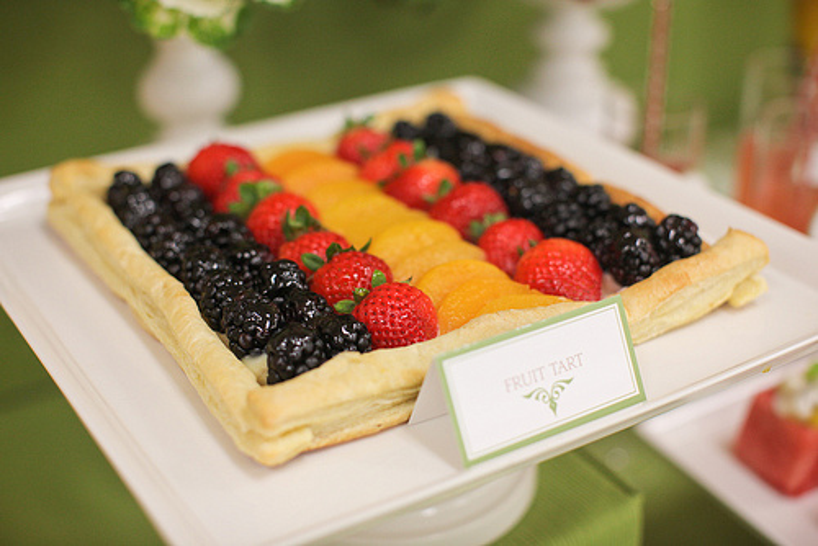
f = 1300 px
(1) What's the camera depth reading for the fruit tart at <372, 262>?
A. 44.1 inches
B. 20.5 inches
Solution: B
(2) Seen from the camera, which is farther off, the orange fruit slice at <365, 216> or the golden puff pastry crust?
A. the golden puff pastry crust
B. the orange fruit slice
Solution: B
(3) What is the depth value of the red strawberry at <561, 270>?
A. 21.1 inches
B. 40.6 inches
C. 149.6 inches
D. 77.9 inches
Solution: A
(4) Measure longest side of the fruit tart at <372, 262>.
A. 21.0 inches
B. 11.1 inches
C. 5.9 inches
Solution: B
